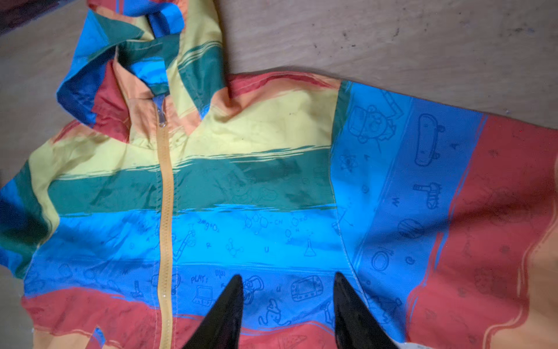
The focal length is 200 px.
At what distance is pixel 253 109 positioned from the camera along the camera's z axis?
0.204 metres

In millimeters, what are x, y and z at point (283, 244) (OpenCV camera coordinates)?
(3, 66, 194)

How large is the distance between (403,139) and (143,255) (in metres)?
0.308

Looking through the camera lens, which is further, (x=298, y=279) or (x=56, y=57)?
(x=56, y=57)

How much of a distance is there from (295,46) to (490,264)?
0.245 meters

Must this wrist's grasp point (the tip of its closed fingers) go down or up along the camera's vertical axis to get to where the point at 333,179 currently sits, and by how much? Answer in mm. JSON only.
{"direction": "up", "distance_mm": 45}

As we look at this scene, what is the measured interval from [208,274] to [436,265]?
21.5 cm

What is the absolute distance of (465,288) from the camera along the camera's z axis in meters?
0.149

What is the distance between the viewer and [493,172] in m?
0.155

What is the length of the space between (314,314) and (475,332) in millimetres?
121

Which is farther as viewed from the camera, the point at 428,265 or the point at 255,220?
the point at 255,220

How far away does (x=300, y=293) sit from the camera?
183 mm

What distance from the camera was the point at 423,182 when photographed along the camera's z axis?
167 millimetres

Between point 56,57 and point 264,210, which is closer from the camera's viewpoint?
point 264,210

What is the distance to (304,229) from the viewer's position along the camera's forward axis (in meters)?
0.189

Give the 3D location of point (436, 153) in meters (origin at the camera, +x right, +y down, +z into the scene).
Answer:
(0.133, -0.016, 0.167)

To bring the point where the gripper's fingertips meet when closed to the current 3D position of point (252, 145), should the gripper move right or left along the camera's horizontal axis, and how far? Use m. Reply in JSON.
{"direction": "left", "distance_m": 0.030}

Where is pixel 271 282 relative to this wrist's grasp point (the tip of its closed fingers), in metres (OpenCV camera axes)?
(-0.009, 0.050, 0.098)

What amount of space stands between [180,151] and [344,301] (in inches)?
8.97

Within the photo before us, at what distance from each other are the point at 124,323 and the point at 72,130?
0.880ft

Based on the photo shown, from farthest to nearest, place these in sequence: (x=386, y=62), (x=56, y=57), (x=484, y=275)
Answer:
(x=56, y=57), (x=386, y=62), (x=484, y=275)

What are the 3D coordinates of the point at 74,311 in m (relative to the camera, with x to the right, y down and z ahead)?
(-0.284, 0.177, 0.269)

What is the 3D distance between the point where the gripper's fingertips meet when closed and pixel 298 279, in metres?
0.102

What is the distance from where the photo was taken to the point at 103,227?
0.844ft

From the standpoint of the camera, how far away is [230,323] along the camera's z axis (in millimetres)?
77

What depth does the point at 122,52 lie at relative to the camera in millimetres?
240

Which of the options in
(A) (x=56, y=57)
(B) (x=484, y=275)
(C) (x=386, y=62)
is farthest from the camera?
(A) (x=56, y=57)
